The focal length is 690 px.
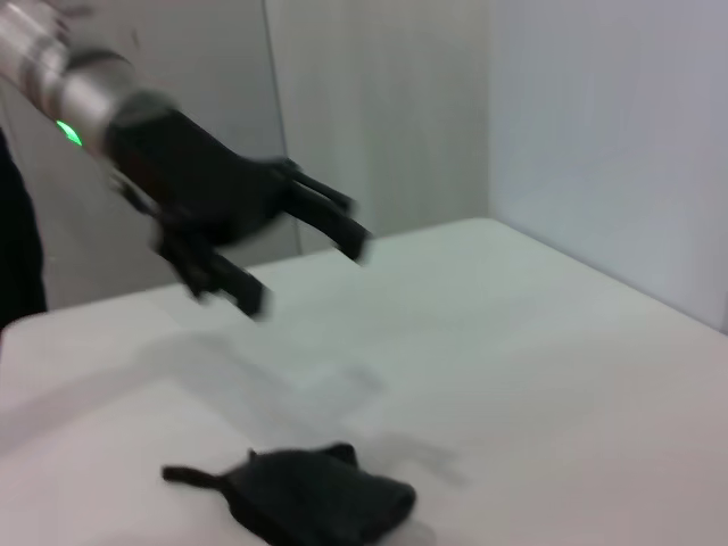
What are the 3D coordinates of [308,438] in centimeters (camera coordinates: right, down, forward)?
(-4.6, 11.9, 50.4)

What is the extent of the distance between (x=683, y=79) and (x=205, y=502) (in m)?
0.50

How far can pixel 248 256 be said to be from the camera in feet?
7.36

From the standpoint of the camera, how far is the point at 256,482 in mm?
426

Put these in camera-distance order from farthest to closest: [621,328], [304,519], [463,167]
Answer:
1. [463,167]
2. [621,328]
3. [304,519]

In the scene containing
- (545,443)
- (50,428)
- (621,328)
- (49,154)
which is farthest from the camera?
(49,154)

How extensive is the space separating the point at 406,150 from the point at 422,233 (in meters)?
0.55

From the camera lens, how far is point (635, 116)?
0.64 m

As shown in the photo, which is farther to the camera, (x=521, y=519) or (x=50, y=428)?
(x=50, y=428)

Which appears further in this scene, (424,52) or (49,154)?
(49,154)

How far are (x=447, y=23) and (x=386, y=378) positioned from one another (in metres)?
0.78

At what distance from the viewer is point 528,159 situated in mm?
812

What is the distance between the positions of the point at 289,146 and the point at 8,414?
65.49 inches

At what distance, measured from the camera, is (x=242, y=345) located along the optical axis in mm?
641

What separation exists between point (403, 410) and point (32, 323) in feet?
1.40

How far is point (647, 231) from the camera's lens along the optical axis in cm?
65.6

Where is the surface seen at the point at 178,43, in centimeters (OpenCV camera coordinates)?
(-54.4, -65.2, 195.4)

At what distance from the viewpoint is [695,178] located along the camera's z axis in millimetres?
591

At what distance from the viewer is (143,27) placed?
191.1 cm

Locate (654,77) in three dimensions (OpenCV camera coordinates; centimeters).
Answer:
(24.9, -17.3, 61.1)

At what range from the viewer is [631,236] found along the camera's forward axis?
2.216 feet

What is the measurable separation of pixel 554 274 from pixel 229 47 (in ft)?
5.13

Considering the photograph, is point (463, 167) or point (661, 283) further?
point (463, 167)
